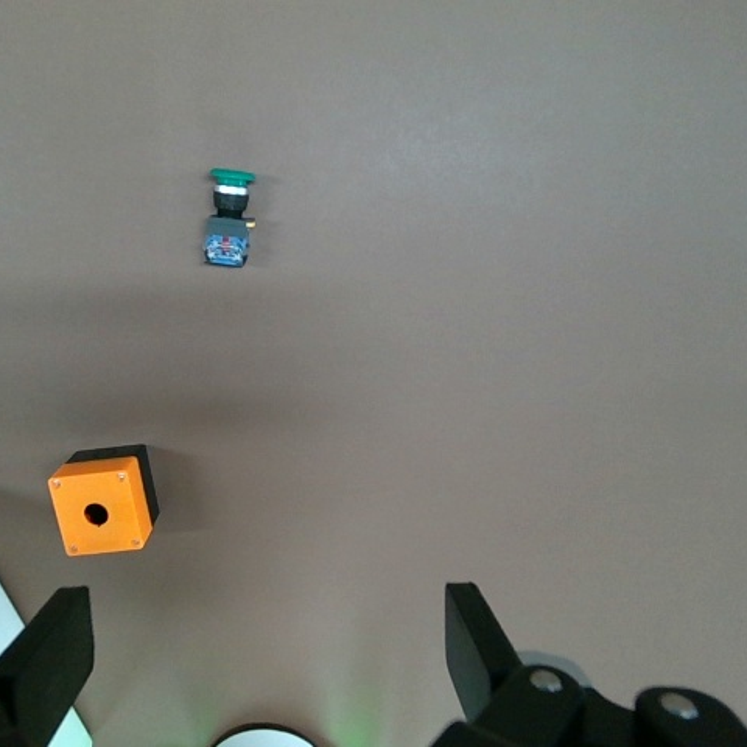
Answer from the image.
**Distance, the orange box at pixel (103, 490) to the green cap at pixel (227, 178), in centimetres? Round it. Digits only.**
29

